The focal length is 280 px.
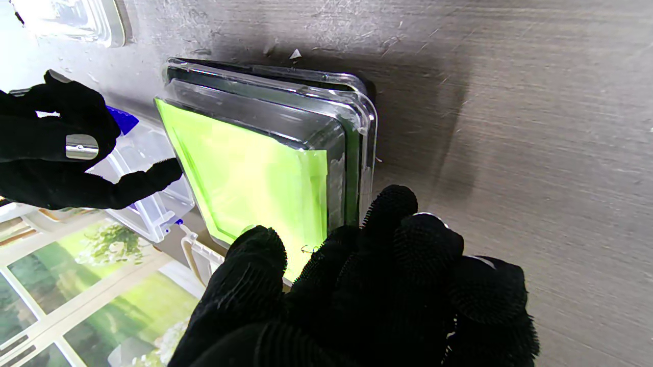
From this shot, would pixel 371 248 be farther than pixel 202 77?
No

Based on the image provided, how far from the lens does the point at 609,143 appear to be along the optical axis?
4.42 inches

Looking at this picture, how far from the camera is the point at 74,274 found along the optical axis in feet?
1.87

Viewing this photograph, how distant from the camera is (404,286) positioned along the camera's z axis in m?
0.10

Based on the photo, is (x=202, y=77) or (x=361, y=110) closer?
(x=361, y=110)

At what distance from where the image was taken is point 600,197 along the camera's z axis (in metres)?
0.12

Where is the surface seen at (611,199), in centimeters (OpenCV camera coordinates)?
(13.1, 0.2, 12.3)

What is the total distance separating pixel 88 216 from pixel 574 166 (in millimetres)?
972

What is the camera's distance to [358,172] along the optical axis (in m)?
0.15

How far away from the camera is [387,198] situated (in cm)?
12.7

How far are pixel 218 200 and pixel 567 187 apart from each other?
198mm

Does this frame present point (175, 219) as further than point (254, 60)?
Yes

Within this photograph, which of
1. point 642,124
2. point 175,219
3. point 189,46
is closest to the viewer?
point 642,124

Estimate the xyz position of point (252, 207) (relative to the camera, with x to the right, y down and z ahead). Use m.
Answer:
(-0.042, 0.008, 0.177)

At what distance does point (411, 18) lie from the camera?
12.6cm

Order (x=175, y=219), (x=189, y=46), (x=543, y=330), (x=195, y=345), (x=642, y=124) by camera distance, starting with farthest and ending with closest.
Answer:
(x=175, y=219) > (x=189, y=46) > (x=543, y=330) > (x=642, y=124) > (x=195, y=345)

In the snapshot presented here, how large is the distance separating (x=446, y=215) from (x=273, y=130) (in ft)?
0.38

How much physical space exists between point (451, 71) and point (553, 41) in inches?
1.47

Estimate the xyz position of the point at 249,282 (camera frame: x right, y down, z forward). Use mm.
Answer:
(-22, 28, 88)

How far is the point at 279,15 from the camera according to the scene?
160 millimetres

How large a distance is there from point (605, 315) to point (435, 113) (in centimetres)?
14.8

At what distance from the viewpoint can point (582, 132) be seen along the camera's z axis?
4.53 inches

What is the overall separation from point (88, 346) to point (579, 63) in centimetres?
63.6
